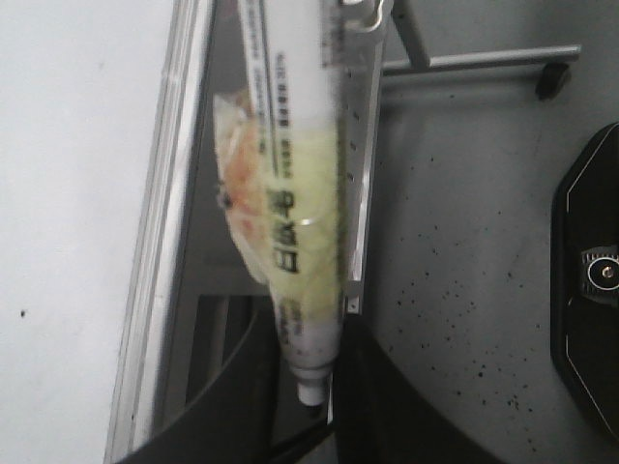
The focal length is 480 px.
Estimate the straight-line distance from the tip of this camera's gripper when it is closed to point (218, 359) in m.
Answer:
0.258

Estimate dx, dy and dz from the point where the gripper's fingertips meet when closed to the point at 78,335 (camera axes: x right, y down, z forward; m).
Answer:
(-0.103, 0.022, 0.099)

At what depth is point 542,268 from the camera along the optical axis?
93.9 cm

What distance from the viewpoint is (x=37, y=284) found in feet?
0.694

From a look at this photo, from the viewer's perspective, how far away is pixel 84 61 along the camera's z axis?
0.226 metres

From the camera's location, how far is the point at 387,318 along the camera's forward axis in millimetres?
1046

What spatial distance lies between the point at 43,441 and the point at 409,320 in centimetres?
89.5

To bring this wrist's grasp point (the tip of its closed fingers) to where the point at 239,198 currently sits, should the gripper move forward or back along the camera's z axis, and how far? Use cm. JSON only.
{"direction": "back", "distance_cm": 1.7}

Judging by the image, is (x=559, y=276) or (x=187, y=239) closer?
(x=187, y=239)

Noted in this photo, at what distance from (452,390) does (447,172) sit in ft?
1.483

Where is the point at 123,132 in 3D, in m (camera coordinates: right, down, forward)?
(-0.089, -0.038, 0.229)

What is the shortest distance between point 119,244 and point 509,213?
2.963 ft

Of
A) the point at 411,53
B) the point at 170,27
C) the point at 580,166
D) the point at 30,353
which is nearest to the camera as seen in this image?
the point at 30,353

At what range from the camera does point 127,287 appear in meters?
0.224

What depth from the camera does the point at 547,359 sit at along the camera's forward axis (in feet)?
3.010

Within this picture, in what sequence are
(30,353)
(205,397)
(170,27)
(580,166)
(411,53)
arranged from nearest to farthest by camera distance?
(205,397)
(30,353)
(170,27)
(580,166)
(411,53)

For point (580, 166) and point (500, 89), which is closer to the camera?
point (580, 166)

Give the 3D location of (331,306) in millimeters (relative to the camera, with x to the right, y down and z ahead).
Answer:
(4, 20, 101)

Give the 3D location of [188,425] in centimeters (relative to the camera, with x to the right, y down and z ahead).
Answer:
(-1.7, 3.0, 6.8)

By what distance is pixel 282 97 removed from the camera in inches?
3.11

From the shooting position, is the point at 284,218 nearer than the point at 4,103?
Yes

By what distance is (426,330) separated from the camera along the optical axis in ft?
3.322

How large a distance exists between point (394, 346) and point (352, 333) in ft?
3.225

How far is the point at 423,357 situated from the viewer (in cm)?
100.6

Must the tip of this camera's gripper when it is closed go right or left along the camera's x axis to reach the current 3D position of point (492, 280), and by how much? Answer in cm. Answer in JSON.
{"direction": "right", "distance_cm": 37.1}

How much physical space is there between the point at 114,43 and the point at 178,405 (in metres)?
0.187

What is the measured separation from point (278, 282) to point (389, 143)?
3.373ft
